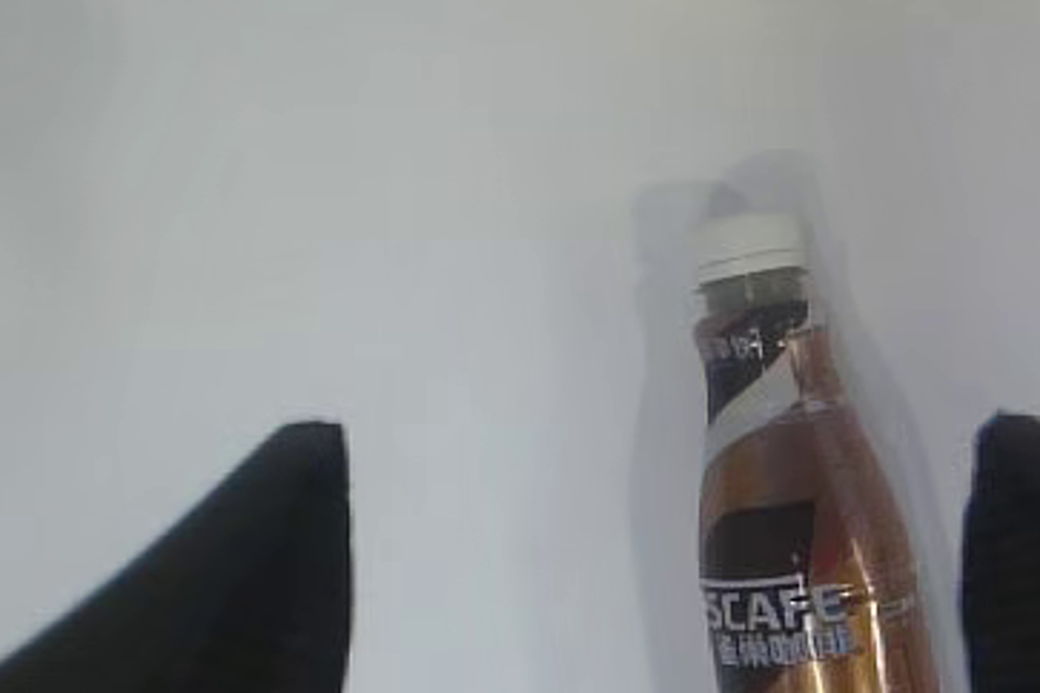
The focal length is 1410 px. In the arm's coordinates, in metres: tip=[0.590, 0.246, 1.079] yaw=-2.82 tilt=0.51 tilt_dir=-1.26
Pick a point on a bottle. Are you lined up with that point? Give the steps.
Bottle: pixel (817, 622)
Going straight down, the gripper lands at: (634, 401)
Offset right in the picture ≈ 0.046 m
Offset up in the picture ≈ -0.052 m
Picture right, in the arm's axes = (cos(yaw), sin(yaw)) = (cos(-2.82), sin(-2.82)) = (-0.949, -0.316)
Picture up, in the arm's axes = (-sin(yaw), cos(yaw)) = (0.316, -0.949)
Move = offset right × picture right + offset up × picture up = 0.046 × (-0.949, -0.316) + (-0.052) × (0.316, -0.949) = (-0.060, 0.035) m
New position = tip + move = (0.590, 0.246) + (-0.060, 0.035) = (0.530, 0.281) m
Length of the move = √((-0.060)² + 0.035²) = 0.069 m
Lined up (within 0.02 m)? 0.069 ≥ 0.02, so no
